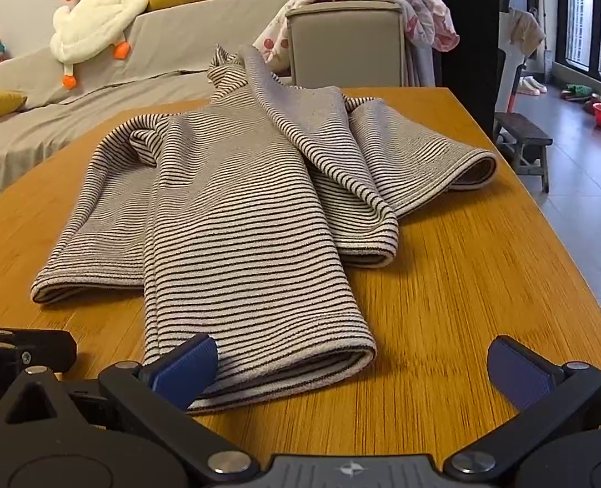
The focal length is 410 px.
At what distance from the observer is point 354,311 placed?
0.169 m

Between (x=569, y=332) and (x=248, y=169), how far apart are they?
208 mm

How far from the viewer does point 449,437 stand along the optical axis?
0.128 meters

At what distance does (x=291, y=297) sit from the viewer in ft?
0.593

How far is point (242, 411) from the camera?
15.0cm

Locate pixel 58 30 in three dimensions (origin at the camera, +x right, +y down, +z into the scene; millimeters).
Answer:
(-1112, -936, 1448)

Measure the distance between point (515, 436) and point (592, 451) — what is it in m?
0.014

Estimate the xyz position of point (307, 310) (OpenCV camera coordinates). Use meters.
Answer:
(0.003, 0.027, 0.172)

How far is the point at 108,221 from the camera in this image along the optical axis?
0.916ft

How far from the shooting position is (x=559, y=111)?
7.655 ft

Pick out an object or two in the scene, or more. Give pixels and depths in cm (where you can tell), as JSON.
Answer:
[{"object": "grey-covered sofa", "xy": [41, 106]}, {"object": "table", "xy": [485, 289], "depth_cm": 19.1}, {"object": "white plush goose", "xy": [94, 9], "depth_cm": 141.2}]

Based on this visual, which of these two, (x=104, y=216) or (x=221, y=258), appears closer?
(x=221, y=258)

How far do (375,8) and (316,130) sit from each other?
0.617 metres

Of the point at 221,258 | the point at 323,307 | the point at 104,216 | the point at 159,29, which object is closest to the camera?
the point at 323,307

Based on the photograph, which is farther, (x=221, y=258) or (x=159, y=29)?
(x=159, y=29)

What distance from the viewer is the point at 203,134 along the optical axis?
1.120 ft

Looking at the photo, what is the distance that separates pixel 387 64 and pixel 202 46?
0.894 metres

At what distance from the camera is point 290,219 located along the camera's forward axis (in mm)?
214
